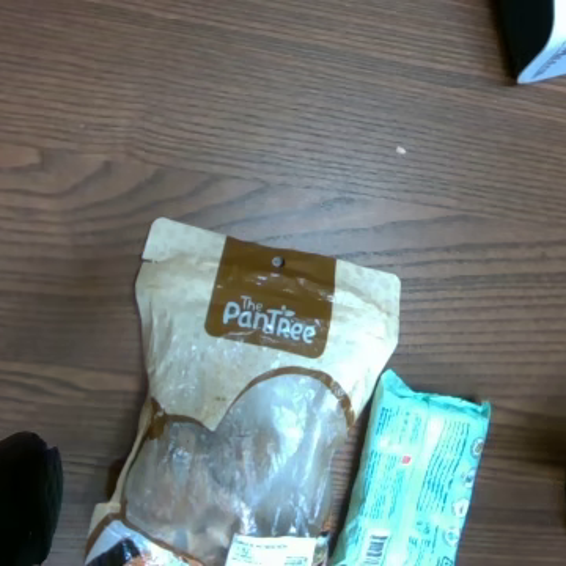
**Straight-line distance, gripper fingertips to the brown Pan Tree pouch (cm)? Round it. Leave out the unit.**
19

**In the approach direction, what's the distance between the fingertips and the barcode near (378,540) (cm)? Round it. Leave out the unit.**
14

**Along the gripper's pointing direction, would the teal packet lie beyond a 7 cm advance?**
yes

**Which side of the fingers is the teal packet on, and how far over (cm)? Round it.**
7 right

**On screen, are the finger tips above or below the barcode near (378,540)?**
above

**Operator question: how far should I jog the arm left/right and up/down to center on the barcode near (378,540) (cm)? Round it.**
5 right / 20 down

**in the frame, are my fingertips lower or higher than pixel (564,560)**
higher

